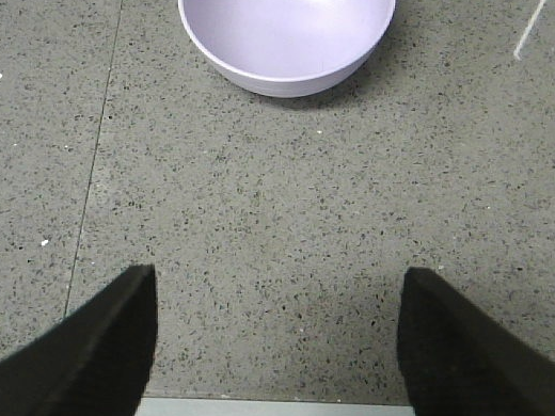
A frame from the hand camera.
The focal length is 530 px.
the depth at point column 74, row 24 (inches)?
Approximately 15.2 inches.
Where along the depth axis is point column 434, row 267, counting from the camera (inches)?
About 12.4 inches.
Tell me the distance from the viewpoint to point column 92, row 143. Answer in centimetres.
35.2 centimetres, roughly.
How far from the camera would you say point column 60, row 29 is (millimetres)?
Maybe 386 millimetres.
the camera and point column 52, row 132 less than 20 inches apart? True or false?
True.
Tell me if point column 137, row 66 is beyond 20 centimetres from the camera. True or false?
True.
